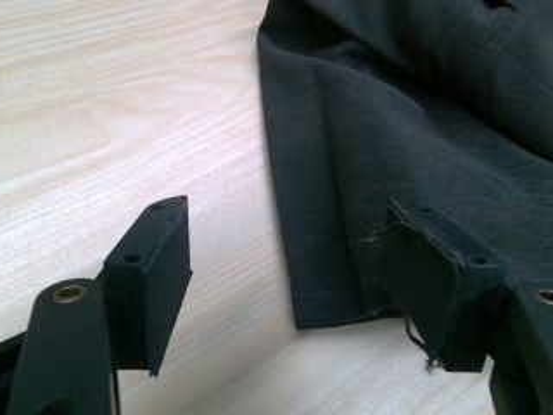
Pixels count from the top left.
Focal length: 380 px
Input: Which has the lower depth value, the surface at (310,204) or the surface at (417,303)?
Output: surface at (417,303)
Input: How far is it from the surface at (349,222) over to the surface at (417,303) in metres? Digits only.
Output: 0.054
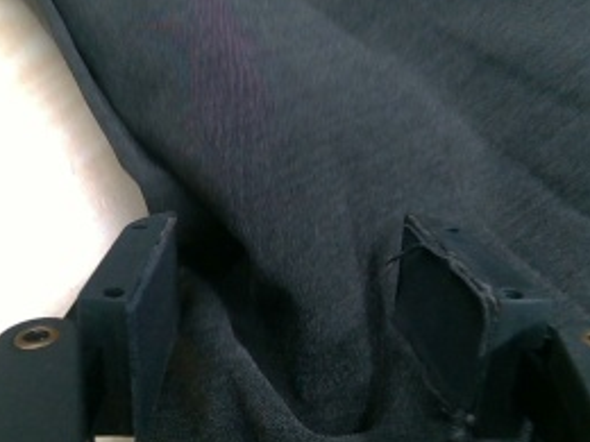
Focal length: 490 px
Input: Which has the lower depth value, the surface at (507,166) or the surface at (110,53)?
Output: surface at (110,53)
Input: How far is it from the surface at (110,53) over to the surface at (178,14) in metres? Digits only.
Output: 0.018
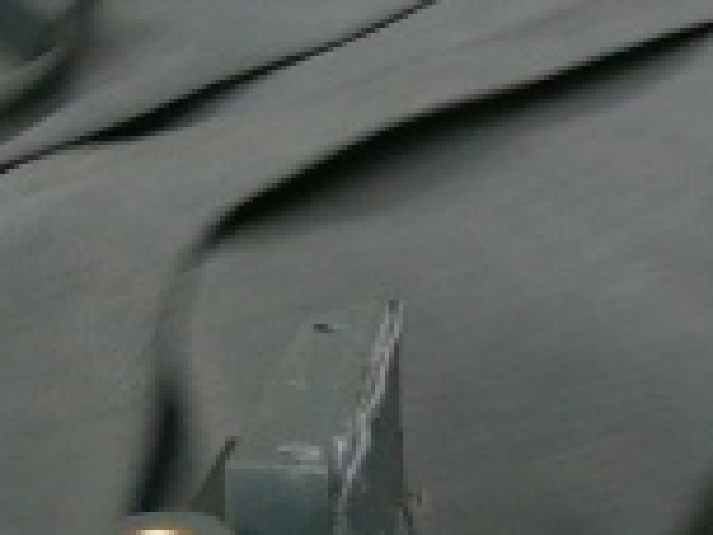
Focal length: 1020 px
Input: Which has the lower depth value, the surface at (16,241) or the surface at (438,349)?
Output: surface at (438,349)
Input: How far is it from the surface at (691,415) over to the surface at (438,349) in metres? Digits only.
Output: 0.052
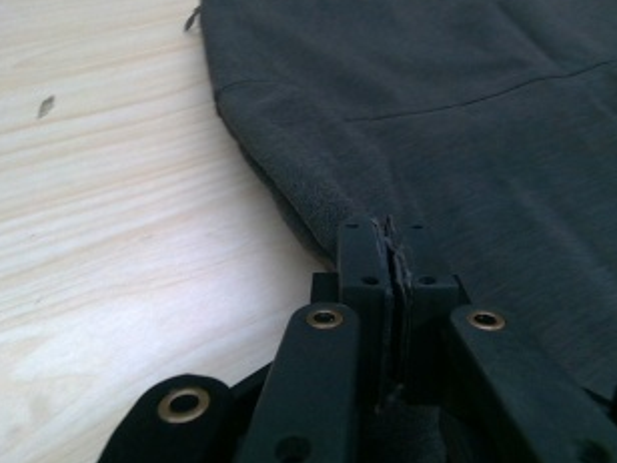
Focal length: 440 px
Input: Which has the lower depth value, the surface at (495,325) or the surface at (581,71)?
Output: surface at (495,325)
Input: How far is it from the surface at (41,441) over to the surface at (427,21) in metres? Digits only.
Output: 0.281
